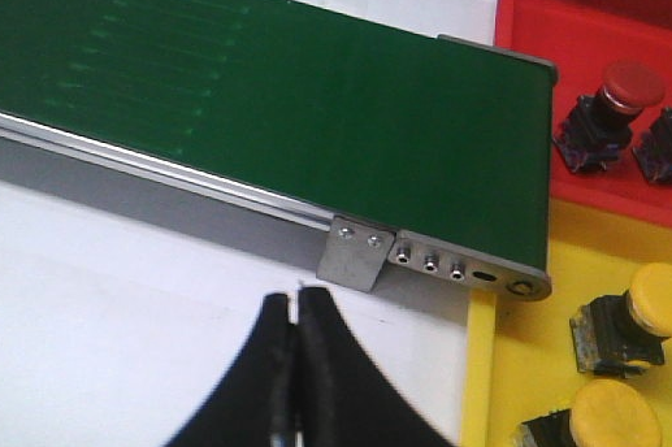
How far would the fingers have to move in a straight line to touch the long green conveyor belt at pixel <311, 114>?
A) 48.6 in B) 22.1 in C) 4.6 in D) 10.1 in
D)
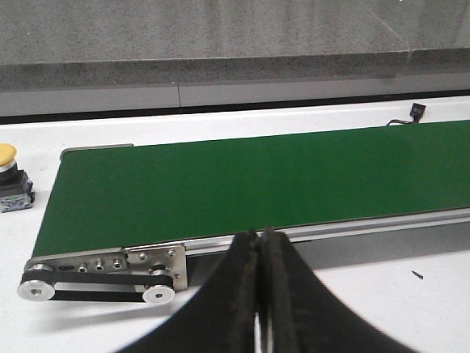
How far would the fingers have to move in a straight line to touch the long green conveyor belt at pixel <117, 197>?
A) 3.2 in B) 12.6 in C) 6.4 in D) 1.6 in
B)
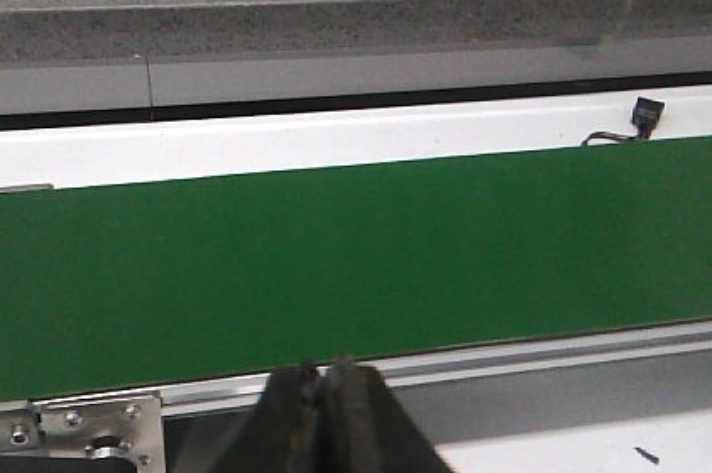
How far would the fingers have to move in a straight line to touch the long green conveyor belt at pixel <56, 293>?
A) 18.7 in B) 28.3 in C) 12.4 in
C)
